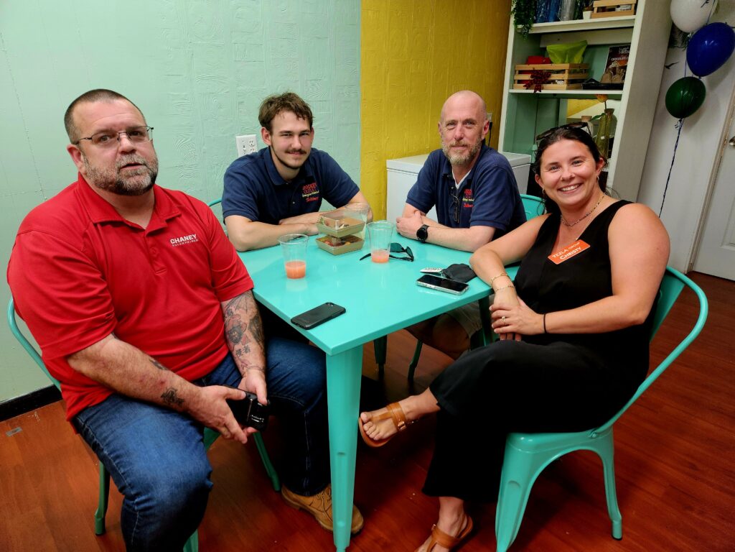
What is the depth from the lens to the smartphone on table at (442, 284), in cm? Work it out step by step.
Edges: (418, 278), (466, 289)
Actual span across the view ~ 15.4 cm
Span in pixels = sqrt((466 - 418)**2 + (289 - 278)**2) = 49 px
Focal length ~ 480 px
Depth = focal length * actual span / span in pixels = 480 * 15.4 / 49 = 150.9 cm
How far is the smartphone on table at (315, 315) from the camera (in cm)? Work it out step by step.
Edges: (296, 326), (341, 305)
Actual span across the view ~ 13.4 cm
Span in pixels = sqrt((341 - 296)**2 + (326 - 305)**2) = 50 px
Depth = focal length * actual span / span in pixels = 480 * 13.4 / 50 = 128.6 cm
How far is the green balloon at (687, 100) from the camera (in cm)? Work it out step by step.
Edges: (685, 76), (685, 118)
Actual span across the view ~ 27.7 cm
Span in pixels = 118 - 76 = 42 px
Depth = focal length * actual span / span in pixels = 480 * 27.7 / 42 = 316.6 cm
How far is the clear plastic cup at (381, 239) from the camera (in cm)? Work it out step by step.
Edges: (380, 220), (380, 263)
Actual span across the view ~ 15.4 cm
Span in pixels = 263 - 220 = 43 px
Depth = focal length * actual span / span in pixels = 480 * 15.4 / 43 = 171.9 cm
